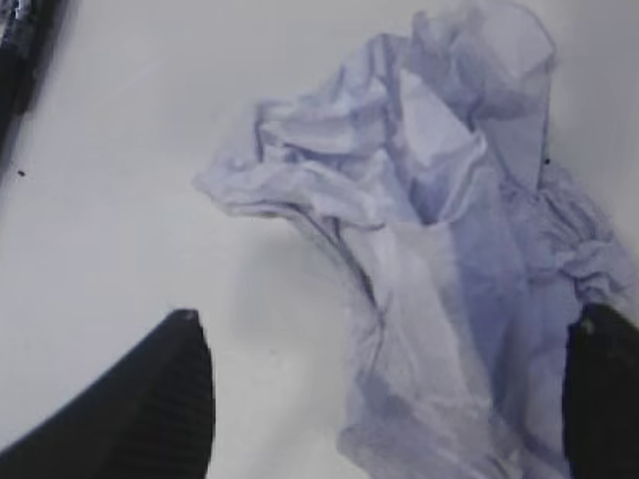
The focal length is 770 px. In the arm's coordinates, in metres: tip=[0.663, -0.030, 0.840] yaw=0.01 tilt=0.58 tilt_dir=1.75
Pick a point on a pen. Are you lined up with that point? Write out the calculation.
Pen: at (0, 90)
Where the gripper would land: (383, 329)
Offset right in the image ≈ -0.095 m
Offset up in the image ≈ 0.053 m
Image right, in the arm's axes = (cos(yaw), sin(yaw)) = (cos(0.01), sin(0.01)) = (1.000, 0.010)
Image up, in the arm's axes = (-sin(yaw), cos(yaw)) = (-0.010, 1.000)
Move = offset right × image right + offset up × image up = -0.095 × (1.000, 0.010) + 0.053 × (-0.010, 1.000) = (-0.096, 0.052) m
Target = tip + move = (0.663, -0.030) + (-0.096, 0.052) = (0.567, 0.022) m
Distance to move = √((-0.096)² + 0.052²) = 0.109 m
Lined up (within 0.02 m)? 0.109 ≥ 0.02, so no
